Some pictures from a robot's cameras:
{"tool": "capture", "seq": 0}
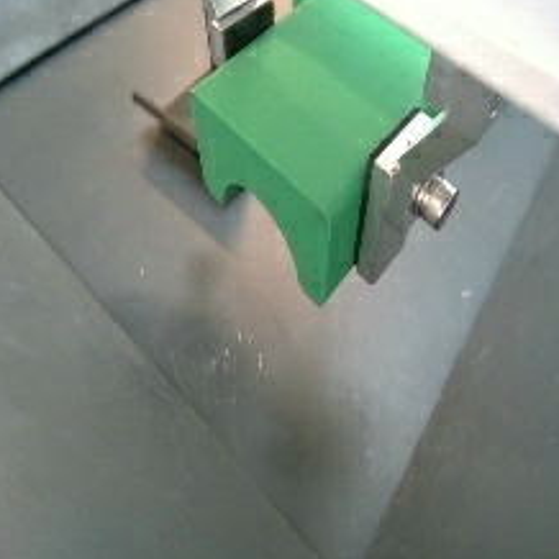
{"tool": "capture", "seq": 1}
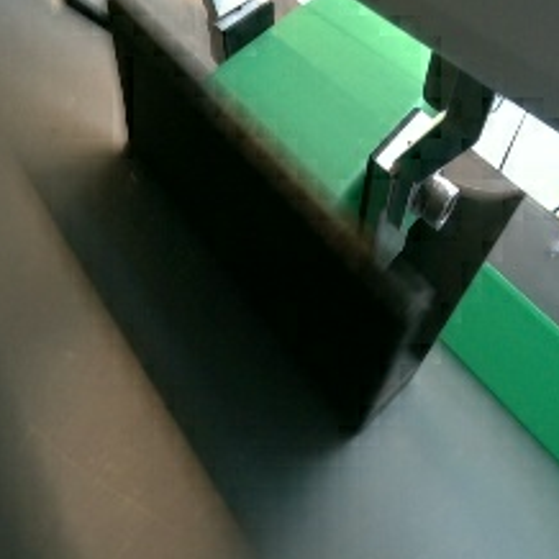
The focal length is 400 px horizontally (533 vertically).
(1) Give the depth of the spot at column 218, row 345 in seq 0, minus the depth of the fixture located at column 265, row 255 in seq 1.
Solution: 7.2 inches.
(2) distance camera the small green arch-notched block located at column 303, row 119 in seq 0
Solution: 4.7 inches.
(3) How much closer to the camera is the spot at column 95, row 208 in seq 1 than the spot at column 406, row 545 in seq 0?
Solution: 3.9 inches.
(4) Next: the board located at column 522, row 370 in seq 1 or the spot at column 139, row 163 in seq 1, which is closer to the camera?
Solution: The spot at column 139, row 163 in seq 1.
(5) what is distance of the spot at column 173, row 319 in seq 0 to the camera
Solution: 12.0 inches.
